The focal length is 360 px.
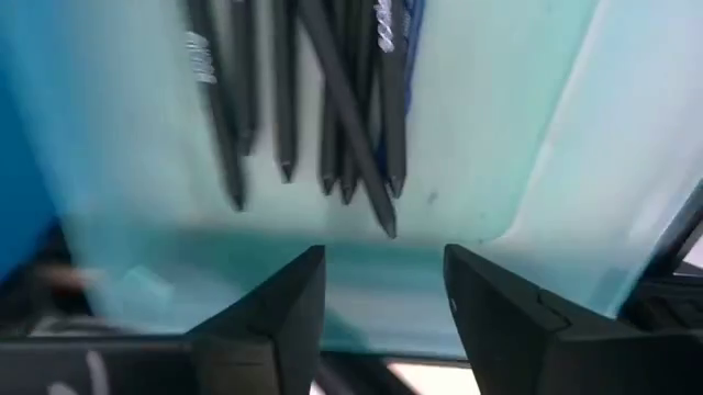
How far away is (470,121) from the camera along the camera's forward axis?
6.22 inches

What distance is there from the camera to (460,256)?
0.310 ft

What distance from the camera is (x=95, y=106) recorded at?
15.6 cm

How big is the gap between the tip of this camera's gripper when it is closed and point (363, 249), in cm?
8.3

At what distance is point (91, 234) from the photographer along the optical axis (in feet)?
0.611

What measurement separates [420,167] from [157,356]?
0.146 m

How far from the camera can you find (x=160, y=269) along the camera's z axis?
0.653ft

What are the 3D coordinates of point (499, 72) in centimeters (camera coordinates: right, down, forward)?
(6.1, -5.4, 14.9)

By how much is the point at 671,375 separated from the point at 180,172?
0.183m

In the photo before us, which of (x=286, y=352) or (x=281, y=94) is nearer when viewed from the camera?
(x=286, y=352)

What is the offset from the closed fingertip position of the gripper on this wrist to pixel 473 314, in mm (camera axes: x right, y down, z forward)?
(19, 8, -24)

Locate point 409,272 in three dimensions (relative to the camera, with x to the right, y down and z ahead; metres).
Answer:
(0.031, 0.040, 0.200)

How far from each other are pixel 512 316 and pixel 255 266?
0.510 feet

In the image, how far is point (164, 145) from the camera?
16.6cm

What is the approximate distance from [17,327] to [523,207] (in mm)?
266

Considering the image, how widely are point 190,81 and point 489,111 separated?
13.0 cm

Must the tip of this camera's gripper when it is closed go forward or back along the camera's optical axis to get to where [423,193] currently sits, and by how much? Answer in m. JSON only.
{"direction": "forward", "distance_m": 0.065}

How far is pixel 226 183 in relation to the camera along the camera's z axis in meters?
0.169

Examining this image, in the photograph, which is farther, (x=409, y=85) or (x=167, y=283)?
(x=167, y=283)

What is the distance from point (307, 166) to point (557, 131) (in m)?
0.116

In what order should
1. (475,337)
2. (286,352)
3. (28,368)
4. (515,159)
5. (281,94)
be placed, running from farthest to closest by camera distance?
1. (515,159)
2. (281,94)
3. (475,337)
4. (286,352)
5. (28,368)

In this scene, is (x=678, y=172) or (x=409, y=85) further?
(x=678, y=172)

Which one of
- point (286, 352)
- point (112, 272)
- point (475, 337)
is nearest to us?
point (286, 352)

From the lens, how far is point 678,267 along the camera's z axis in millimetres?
189

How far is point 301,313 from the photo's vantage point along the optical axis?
7.4cm

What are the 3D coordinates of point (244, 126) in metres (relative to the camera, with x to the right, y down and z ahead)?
(-0.047, -0.032, 0.153)

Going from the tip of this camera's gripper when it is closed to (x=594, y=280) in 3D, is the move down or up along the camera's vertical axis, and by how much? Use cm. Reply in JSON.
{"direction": "down", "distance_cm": 2.7}
